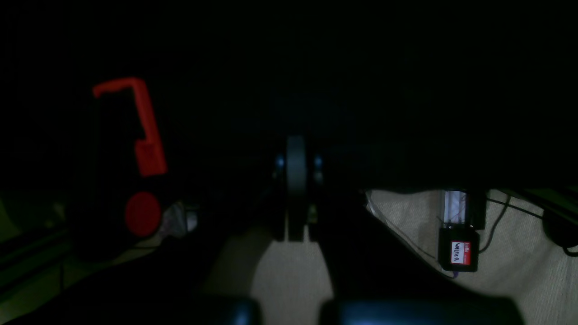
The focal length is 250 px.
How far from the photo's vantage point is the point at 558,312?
78.0 cm

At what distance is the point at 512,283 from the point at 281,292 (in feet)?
2.650

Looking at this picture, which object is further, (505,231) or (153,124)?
(505,231)

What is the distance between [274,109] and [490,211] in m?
0.929

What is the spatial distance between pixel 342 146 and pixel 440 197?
0.817 metres

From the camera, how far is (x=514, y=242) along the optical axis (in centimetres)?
77.8

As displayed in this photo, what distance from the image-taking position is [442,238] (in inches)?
30.77

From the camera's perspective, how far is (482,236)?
0.798 meters

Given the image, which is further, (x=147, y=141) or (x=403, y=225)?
(x=403, y=225)

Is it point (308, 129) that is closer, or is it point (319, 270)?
point (308, 129)

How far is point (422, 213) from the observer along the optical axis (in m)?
0.826

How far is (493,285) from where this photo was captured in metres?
0.813

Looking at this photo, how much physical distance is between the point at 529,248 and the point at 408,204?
0.390m

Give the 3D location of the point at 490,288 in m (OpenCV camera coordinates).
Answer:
(0.666, 0.416, 0.817)

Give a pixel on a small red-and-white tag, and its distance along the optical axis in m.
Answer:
(460,253), 0.748 m

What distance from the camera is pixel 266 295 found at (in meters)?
1.009

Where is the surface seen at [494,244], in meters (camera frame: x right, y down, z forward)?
(0.656, 0.259, 0.792)

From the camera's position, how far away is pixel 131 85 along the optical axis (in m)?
0.131
